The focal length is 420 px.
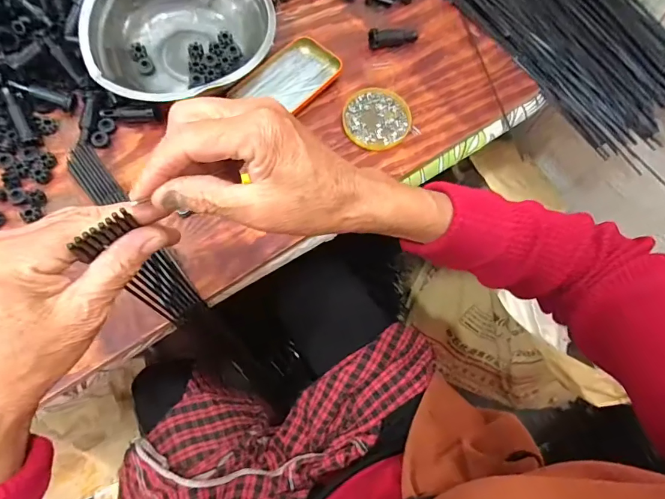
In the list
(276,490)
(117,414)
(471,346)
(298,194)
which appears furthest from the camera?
(471,346)

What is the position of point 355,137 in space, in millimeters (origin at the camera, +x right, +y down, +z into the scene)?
(29, -139, 519)

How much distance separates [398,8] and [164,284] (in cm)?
50.3

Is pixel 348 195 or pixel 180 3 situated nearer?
pixel 348 195

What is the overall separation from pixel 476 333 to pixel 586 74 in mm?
645

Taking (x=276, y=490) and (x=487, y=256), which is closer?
(x=487, y=256)

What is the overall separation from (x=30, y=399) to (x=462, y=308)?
0.951 metres

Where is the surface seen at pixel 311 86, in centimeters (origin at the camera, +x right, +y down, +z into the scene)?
(-2.7, -21.5, 55.4)

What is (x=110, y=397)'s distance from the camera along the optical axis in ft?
2.317

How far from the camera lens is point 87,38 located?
46.7 cm

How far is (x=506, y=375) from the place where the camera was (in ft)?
3.435

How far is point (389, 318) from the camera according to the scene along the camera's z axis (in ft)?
3.820

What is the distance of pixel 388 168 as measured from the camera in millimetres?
515

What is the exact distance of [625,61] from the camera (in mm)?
589

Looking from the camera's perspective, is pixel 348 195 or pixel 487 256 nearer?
pixel 348 195

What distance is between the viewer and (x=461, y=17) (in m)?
0.609

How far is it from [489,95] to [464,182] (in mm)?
319

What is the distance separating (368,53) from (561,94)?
0.910ft

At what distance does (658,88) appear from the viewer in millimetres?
577

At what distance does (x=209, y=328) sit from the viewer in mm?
1112

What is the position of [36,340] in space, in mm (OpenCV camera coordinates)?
(-154, 47, 218)

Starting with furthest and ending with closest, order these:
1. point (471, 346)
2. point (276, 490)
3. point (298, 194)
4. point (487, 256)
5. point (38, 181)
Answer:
point (471, 346)
point (276, 490)
point (38, 181)
point (487, 256)
point (298, 194)

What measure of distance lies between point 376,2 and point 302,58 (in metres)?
0.156
